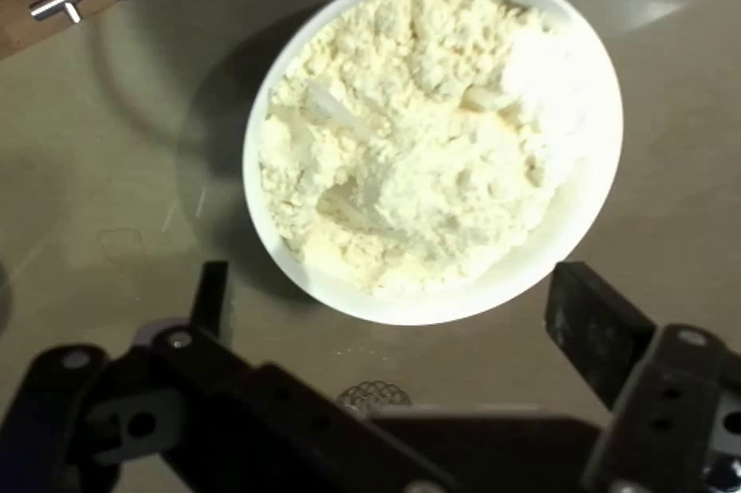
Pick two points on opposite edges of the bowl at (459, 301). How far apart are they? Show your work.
Physical size: about 16.2 cm
Edges: (294, 281), (570, 5)
Size in the image = sqrt((570 - 294)^2 + (281 - 5)^2) = 390 px
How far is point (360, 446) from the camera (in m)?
0.079
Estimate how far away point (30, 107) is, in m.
0.310
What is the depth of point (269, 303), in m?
0.366
